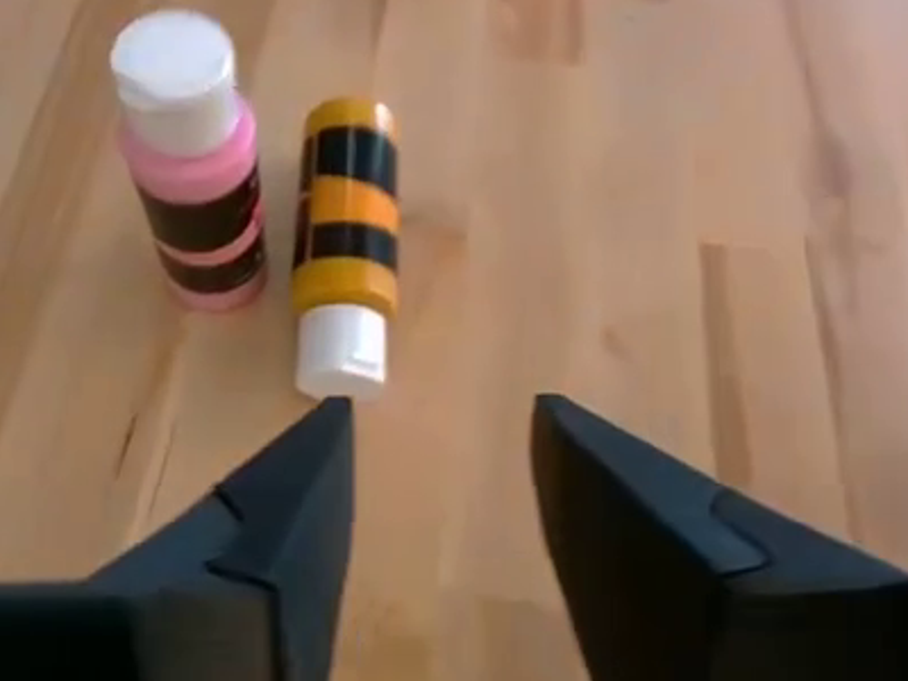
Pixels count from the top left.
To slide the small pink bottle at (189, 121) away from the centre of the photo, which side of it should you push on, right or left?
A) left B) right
B
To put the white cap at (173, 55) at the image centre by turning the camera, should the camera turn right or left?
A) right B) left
B
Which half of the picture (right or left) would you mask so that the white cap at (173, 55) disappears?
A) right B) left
B
